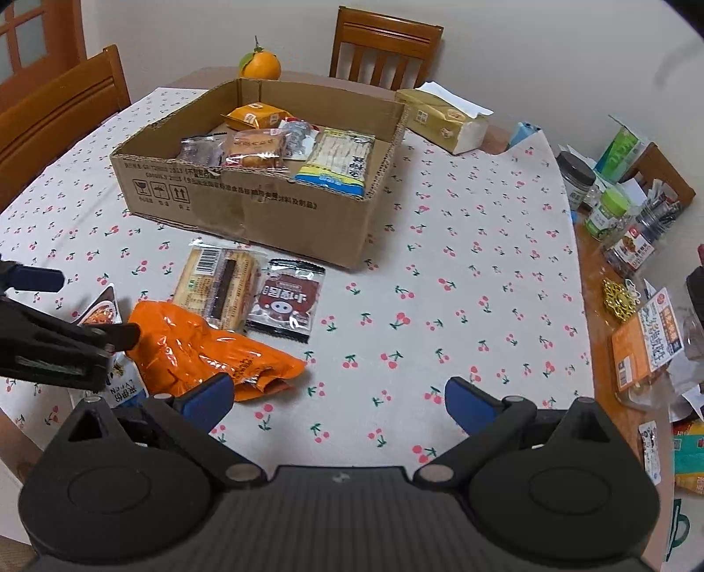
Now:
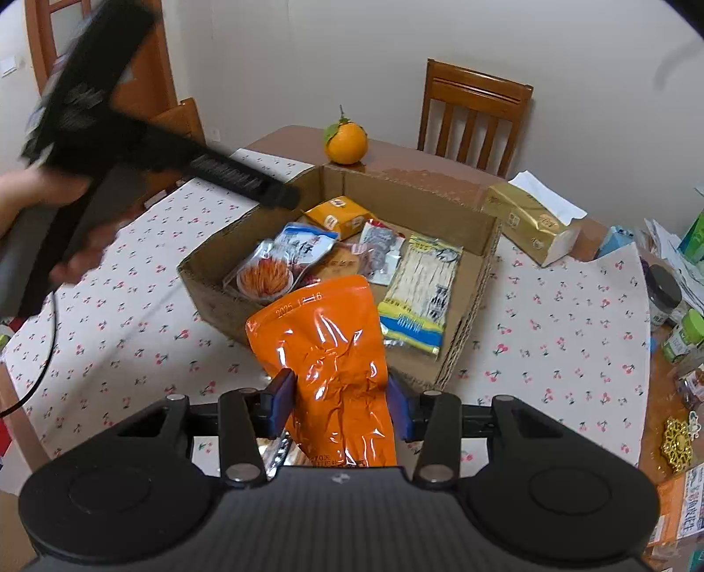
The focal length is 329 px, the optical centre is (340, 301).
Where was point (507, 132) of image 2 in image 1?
[417, 70]
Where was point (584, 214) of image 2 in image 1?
[490, 112]
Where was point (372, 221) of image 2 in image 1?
[287, 119]
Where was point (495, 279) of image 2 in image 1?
[408, 161]
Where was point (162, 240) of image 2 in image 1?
[88, 164]
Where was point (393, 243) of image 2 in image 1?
[308, 132]
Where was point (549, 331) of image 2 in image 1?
[467, 199]
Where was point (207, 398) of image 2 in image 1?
[139, 276]
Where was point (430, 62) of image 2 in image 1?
[341, 8]
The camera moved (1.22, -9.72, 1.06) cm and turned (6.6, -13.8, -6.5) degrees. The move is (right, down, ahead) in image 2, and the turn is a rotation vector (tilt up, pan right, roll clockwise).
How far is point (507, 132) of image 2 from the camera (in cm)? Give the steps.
In image 1: (417, 70)
Lens distortion: too large to triangulate
Depth by eye ≈ 93.8 cm
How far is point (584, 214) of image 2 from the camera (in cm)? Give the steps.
In image 1: (490, 112)
Lens distortion: too large to triangulate
Depth by eye ≈ 37.9 cm
